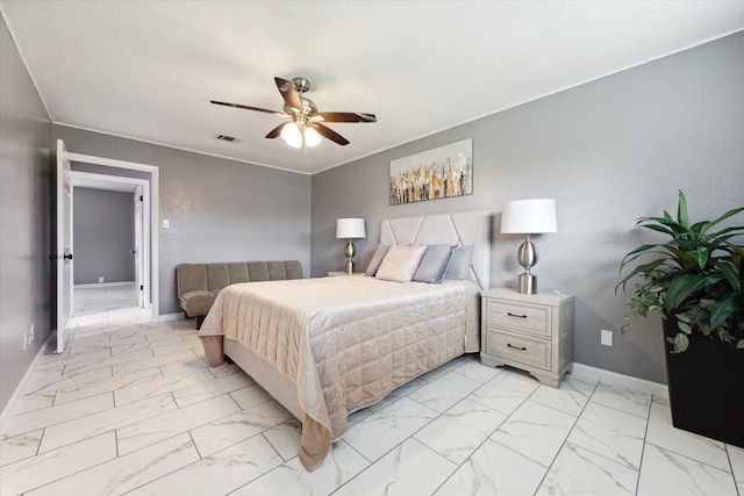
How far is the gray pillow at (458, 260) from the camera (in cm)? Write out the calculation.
Edge pixels: (458, 246), (458, 280)
Actual span ≈ 34.6 cm
Apparent span = 280 − 246 = 34 px
Focal length ≈ 300 px
Distance = focal length × actual span / apparent span = 300 × 34.6 / 34 = 305.3 cm
